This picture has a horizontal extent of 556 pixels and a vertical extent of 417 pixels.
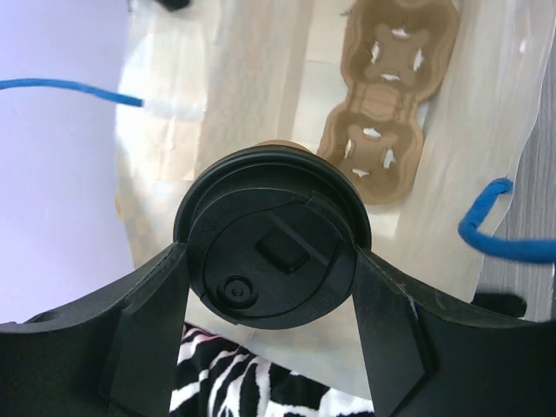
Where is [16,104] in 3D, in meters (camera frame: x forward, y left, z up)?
(0.552, 0.429, 0.173)

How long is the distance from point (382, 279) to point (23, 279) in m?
0.67

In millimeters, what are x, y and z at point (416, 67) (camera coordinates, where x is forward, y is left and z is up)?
(338, -137, 143)

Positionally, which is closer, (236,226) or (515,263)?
(236,226)

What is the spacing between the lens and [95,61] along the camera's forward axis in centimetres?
65.0

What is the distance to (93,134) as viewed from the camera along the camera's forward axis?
2.144 ft

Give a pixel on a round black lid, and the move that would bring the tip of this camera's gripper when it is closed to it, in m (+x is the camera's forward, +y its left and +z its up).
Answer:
(271, 237), offset (-0.012, 0.000, 0.007)

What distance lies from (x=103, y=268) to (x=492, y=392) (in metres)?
0.74

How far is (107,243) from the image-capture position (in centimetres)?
68.7

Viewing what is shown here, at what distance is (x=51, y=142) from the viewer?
595mm

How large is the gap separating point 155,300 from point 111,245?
2.194 feet

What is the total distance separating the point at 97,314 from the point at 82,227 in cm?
66.3

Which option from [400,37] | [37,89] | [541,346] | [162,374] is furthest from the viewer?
[37,89]

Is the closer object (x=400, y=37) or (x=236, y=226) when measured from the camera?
(x=236, y=226)

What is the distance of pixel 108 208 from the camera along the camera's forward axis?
2.247ft

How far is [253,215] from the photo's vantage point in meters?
0.13

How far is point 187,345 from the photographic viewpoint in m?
0.55

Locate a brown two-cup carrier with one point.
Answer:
(387, 104)

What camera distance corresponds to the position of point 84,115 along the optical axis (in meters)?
0.64
